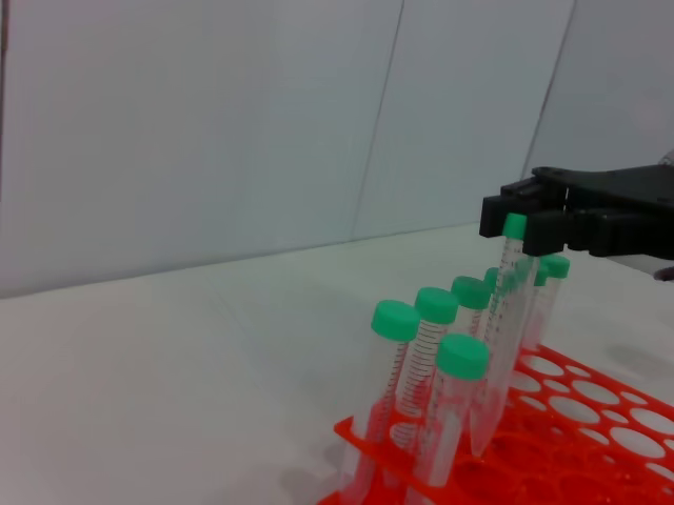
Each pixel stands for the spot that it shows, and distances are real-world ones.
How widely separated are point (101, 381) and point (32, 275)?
136 mm

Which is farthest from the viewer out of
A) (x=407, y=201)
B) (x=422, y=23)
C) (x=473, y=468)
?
(x=407, y=201)

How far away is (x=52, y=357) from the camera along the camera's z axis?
40.9cm

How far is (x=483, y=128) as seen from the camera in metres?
0.852

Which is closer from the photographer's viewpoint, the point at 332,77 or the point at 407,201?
the point at 332,77

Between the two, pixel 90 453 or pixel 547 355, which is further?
pixel 547 355

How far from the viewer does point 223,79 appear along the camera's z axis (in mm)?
532

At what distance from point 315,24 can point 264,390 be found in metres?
0.335

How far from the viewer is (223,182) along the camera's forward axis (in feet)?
1.890

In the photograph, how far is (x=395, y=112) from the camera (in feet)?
2.315

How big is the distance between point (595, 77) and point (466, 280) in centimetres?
67.6

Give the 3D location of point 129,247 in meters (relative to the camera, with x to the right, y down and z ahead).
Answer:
(-0.167, -0.006, 0.534)

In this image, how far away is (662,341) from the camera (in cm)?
66.0

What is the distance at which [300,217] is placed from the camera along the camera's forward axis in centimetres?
66.7

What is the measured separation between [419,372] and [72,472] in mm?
179

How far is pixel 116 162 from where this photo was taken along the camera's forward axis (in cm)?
49.5

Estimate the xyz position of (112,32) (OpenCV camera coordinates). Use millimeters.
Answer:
(-152, -156, 452)

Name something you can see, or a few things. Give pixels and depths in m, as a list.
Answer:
- rack (590,421): 0.385 m
- tube (503,317): 0.297 m
